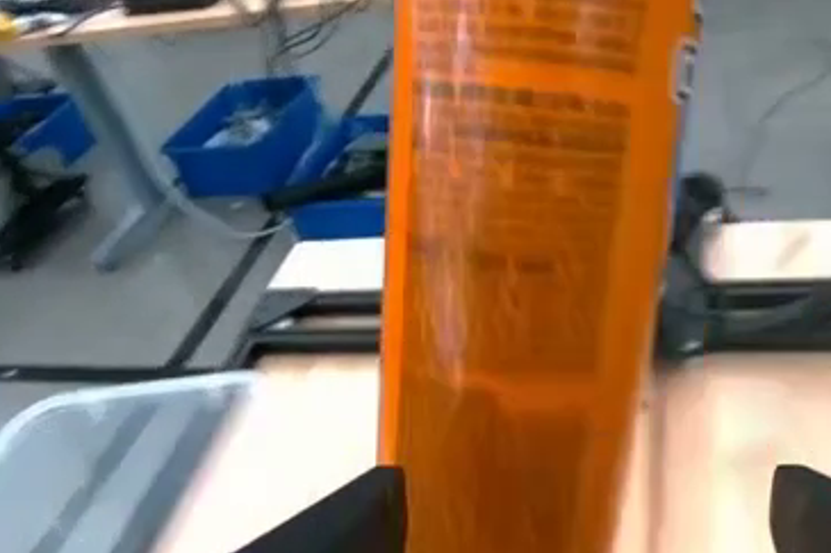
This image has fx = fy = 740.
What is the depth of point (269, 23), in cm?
181.8
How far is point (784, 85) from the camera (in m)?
2.806
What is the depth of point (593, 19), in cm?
10.2
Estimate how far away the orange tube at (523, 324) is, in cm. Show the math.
True size ≈ 4.5 cm
Edge pixels: (381, 318), (651, 331)
Size in pixels = √((651 − 381)² + (331 − 318)²) = 270 px
Depth = focal length × true size / size in pixels = 740 × 4.5 / 270 = 12.3 cm
